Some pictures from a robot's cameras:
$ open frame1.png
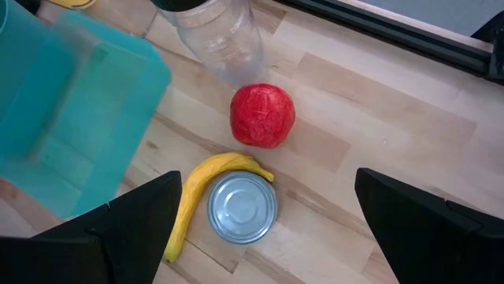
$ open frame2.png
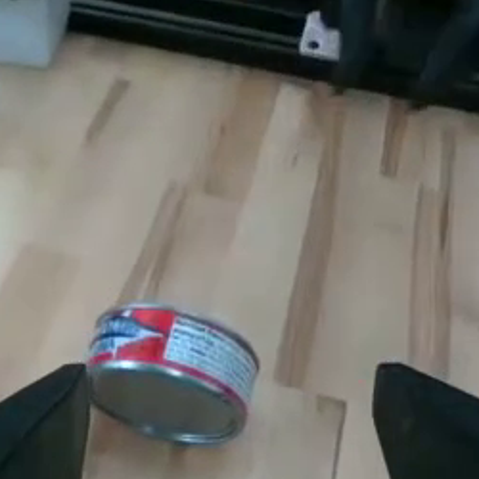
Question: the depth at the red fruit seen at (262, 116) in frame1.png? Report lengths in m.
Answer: 0.276

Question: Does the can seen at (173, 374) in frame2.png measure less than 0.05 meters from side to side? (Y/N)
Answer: N

